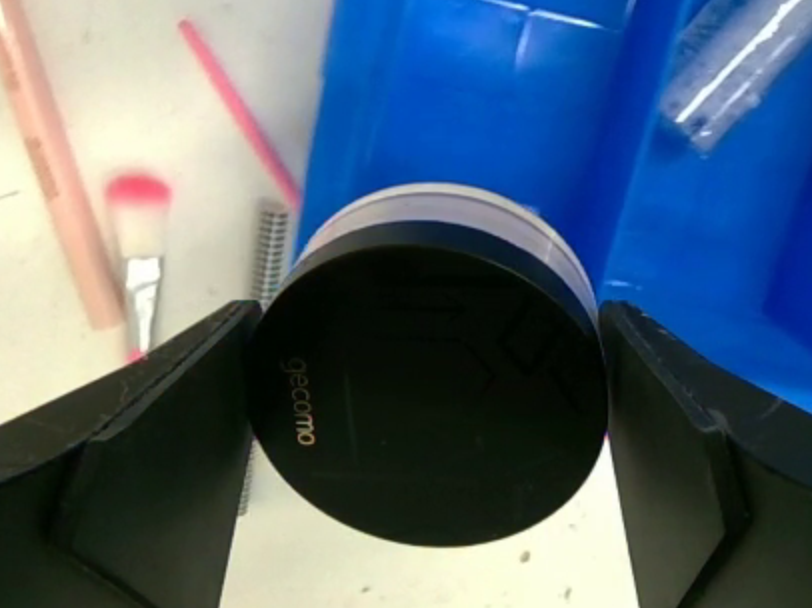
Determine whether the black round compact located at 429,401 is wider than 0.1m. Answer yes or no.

no

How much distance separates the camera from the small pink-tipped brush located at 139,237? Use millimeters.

292mm from the camera.

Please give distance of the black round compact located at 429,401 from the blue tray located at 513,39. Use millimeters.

It comes to 178mm.

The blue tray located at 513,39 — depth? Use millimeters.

It's 275mm away.

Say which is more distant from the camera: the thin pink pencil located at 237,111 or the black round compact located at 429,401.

That's the thin pink pencil.

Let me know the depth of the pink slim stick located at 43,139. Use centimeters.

It's about 27.5cm away.

